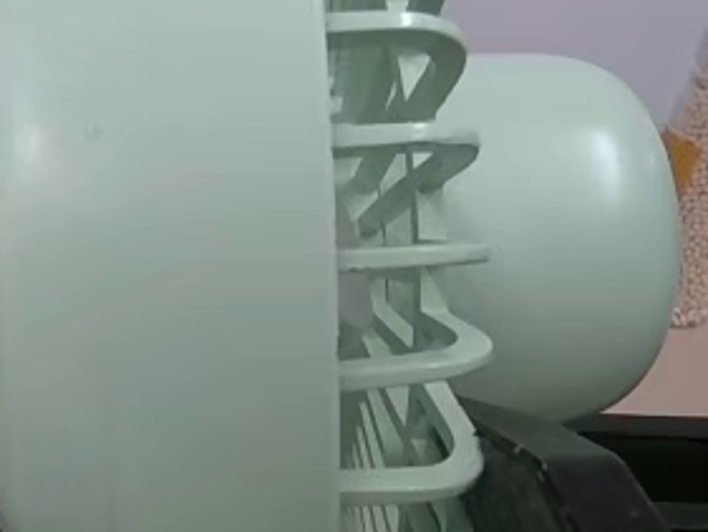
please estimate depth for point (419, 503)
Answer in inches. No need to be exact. roughly 3 in
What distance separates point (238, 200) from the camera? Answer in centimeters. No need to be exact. roughly 7 cm
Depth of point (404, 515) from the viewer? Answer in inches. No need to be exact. roughly 3 in
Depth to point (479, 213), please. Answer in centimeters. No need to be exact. roughly 12 cm
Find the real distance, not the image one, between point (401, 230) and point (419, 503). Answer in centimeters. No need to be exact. roughly 2 cm
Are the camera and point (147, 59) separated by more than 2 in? yes
